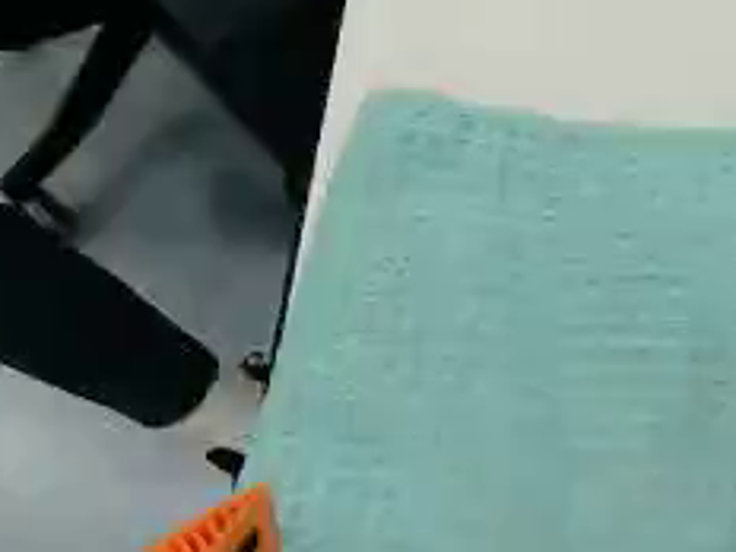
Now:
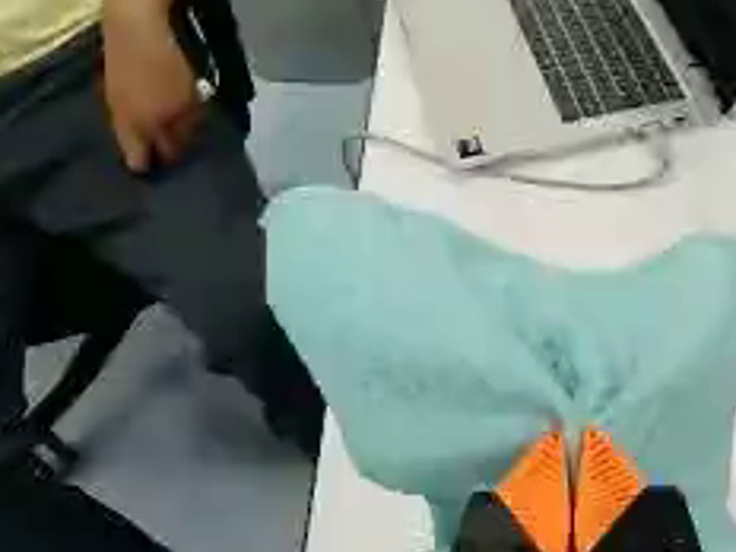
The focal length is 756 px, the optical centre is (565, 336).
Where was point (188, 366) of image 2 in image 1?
[203, 124]
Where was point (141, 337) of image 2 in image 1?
[145, 85]
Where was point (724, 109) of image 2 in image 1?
out of view
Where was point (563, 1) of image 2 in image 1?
out of view
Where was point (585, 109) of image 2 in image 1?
out of view
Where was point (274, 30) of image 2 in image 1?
out of view
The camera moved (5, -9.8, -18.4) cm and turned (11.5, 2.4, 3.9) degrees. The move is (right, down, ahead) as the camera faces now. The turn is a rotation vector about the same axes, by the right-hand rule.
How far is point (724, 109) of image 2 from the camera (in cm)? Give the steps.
In image 1: out of view, so can't triangulate
Estimated depth ≈ 60.1 cm
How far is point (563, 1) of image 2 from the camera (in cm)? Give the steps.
In image 1: out of view, so can't triangulate
Estimated depth ≈ 66.3 cm
